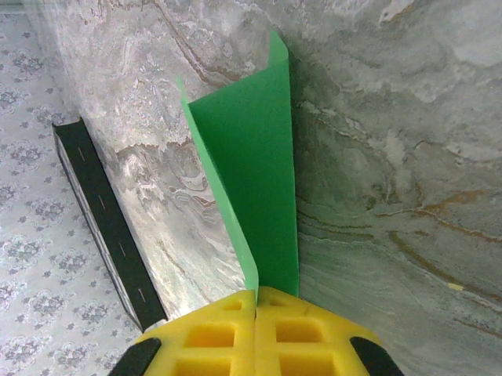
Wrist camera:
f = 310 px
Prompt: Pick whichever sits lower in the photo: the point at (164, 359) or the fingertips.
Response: The point at (164, 359) is lower in the photo.

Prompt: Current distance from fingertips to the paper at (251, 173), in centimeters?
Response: 4.2 centimeters.

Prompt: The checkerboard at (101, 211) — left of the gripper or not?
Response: yep

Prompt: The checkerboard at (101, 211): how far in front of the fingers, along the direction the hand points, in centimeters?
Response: 34.6 centimeters ahead.

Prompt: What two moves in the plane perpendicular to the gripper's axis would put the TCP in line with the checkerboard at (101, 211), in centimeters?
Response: It's 23.4 centimeters left and 16.3 centimeters down.

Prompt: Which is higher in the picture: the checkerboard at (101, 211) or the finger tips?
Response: The checkerboard at (101, 211) is higher in the picture.

